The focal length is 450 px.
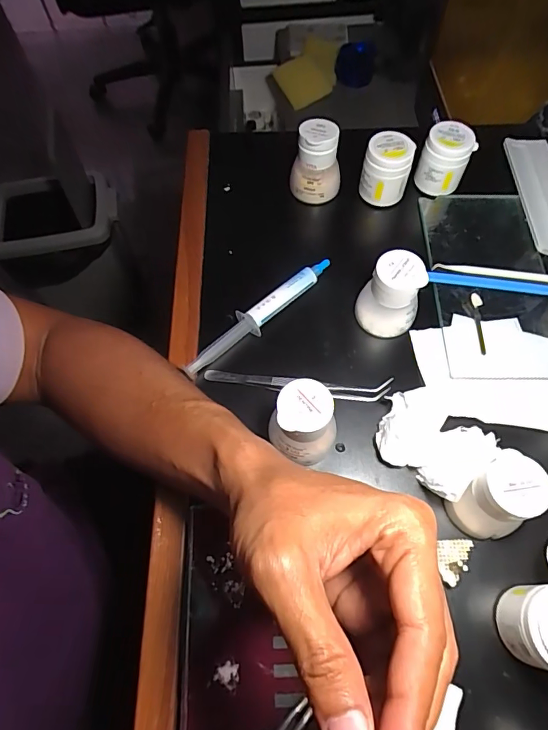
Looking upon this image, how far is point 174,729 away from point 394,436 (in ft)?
0.733

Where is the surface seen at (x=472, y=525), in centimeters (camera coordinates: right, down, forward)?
(13.4, 10.8, 30.2)

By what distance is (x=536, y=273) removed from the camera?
394 millimetres

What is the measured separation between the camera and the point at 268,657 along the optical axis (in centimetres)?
27.6

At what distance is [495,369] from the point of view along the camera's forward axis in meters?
0.360

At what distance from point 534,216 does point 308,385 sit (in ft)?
0.999

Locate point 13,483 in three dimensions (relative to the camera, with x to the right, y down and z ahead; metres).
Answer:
(-0.186, 0.085, 0.319)

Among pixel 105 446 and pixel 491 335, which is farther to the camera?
pixel 491 335

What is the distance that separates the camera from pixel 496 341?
372 millimetres

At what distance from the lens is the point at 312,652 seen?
156mm

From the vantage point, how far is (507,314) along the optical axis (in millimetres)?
382

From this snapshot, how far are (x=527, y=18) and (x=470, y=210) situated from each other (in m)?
0.311

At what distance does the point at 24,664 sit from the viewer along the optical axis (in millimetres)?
330

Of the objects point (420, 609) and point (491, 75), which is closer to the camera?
point (420, 609)

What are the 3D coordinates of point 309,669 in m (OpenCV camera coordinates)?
(0.012, 0.106, 0.156)

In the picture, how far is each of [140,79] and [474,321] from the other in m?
1.717

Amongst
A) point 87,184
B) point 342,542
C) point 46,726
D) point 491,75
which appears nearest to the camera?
point 342,542

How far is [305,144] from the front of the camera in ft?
1.299

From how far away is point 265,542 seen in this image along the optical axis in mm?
177

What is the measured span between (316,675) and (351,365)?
248mm

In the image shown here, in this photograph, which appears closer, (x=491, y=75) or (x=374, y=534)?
(x=374, y=534)

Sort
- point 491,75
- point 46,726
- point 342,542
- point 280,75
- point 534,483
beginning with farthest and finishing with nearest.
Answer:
point 280,75
point 491,75
point 46,726
point 534,483
point 342,542

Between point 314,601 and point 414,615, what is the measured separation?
0.121ft
